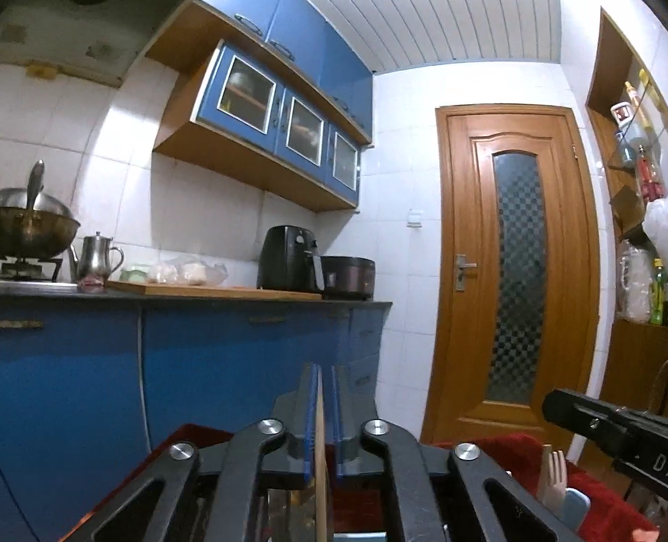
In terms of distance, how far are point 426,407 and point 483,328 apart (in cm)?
50.4

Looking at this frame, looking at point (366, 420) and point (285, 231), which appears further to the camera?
point (285, 231)

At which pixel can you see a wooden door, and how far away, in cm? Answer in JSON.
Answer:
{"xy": [515, 275], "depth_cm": 119.7}

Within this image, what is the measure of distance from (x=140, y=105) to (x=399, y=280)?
147.8 centimetres

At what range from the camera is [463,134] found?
1375 mm

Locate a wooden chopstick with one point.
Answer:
(320, 480)

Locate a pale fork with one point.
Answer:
(554,475)

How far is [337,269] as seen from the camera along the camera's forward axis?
4.522 feet

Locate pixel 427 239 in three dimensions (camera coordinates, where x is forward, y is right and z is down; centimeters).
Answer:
(143.9, 48.5, -16.8)

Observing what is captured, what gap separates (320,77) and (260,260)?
0.93m

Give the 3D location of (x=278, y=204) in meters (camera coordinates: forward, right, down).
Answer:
(1.508, -0.298, -0.363)

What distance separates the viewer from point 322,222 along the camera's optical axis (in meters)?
1.77

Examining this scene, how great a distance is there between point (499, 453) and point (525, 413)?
1114 mm

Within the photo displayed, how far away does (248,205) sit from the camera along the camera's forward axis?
1334 mm

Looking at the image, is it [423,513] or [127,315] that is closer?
[423,513]

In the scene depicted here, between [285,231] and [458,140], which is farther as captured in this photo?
[458,140]

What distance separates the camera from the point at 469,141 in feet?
4.45

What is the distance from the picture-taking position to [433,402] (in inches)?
51.52

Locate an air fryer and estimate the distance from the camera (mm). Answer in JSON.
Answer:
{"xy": [289, 259], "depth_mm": 1144}

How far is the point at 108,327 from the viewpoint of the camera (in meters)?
0.40

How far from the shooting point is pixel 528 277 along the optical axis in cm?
116.1
